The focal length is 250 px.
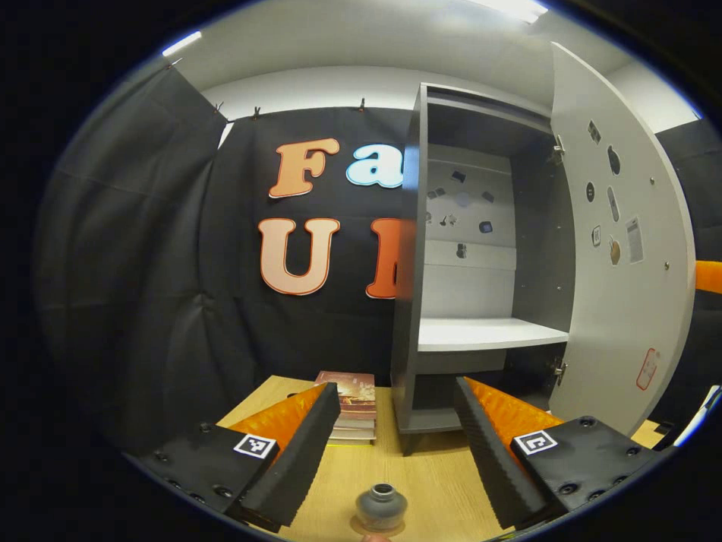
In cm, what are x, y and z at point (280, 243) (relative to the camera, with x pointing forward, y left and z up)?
(83.0, 28.9, 11.0)

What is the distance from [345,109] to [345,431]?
1273mm

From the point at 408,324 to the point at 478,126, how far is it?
57.7cm

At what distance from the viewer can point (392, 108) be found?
848 millimetres

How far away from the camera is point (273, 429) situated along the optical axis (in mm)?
85

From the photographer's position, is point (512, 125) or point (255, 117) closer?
point (512, 125)

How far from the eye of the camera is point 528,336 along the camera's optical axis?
372mm

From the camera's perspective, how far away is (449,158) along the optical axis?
654 millimetres

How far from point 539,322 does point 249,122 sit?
142.4cm

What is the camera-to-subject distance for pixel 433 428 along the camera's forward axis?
0.361 m

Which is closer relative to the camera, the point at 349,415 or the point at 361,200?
the point at 349,415

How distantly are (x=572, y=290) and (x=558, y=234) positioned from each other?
0.156 meters

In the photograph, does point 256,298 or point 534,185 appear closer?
point 534,185

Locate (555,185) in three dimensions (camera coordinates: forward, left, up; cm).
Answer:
(41.6, -46.4, 24.3)

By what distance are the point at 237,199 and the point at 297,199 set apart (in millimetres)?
269

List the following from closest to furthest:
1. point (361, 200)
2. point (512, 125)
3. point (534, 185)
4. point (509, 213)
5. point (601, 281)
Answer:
1. point (601, 281)
2. point (512, 125)
3. point (534, 185)
4. point (509, 213)
5. point (361, 200)

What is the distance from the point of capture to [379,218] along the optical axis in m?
0.810

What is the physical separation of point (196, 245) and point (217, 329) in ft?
1.275

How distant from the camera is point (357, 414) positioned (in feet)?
1.433

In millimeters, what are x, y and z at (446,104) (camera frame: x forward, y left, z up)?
(396, -174, 425)

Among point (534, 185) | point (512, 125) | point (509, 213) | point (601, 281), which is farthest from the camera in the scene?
point (509, 213)

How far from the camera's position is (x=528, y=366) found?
0.471m

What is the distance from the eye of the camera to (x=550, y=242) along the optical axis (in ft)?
1.489
